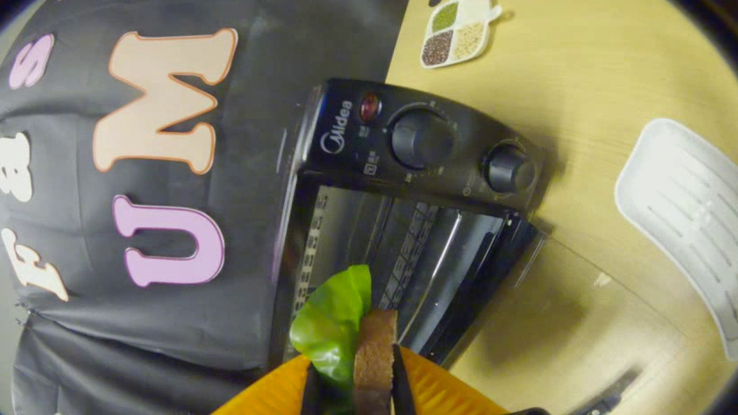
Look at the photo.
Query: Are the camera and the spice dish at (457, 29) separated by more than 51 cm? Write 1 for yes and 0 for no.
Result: 0
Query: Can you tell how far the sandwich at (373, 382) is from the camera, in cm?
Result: 9.3 cm.
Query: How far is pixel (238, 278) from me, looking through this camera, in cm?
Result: 71.3 cm.
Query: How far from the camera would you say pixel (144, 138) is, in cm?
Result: 49.5 cm.
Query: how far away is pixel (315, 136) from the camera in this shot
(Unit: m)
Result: 0.137 m.
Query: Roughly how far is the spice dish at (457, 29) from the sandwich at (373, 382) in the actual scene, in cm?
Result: 47.7 cm.
